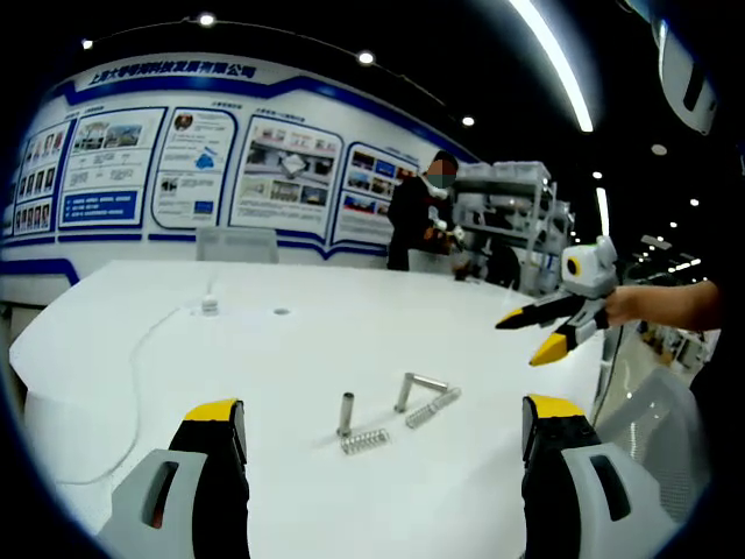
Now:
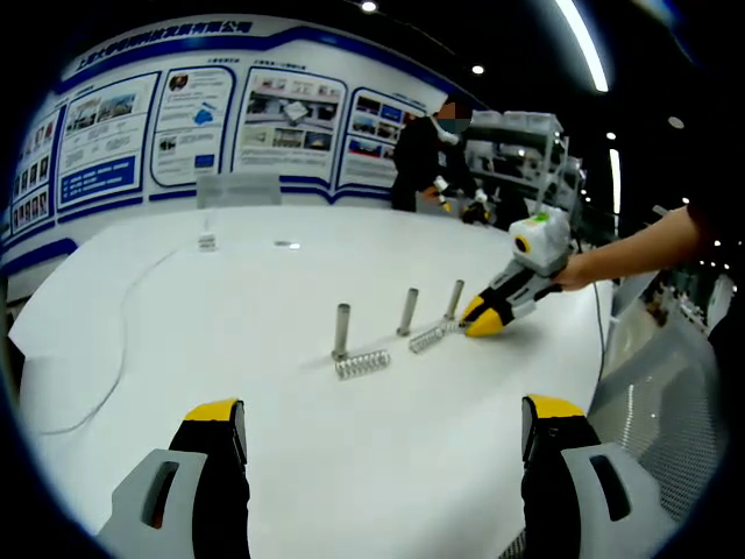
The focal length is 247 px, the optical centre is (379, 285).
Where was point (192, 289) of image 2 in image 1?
[198, 357]
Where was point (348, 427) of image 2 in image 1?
[355, 497]
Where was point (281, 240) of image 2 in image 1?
[280, 308]
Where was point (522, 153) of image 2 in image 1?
[512, 202]
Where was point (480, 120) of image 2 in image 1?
[470, 173]
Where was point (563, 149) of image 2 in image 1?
[552, 196]
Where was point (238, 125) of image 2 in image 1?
[237, 174]
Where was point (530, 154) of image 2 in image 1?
[520, 203]
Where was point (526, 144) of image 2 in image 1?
[516, 194]
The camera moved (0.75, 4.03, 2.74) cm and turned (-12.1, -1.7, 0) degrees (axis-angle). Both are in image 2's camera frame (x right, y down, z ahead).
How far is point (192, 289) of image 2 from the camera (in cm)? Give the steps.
In image 1: (198, 357)
Lens distortion: too large to triangulate
Depth by eye ~ 28.5 cm
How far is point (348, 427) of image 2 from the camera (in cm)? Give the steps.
In image 1: (355, 497)
Lens distortion: too large to triangulate
Depth by eye ~ 16.4 cm
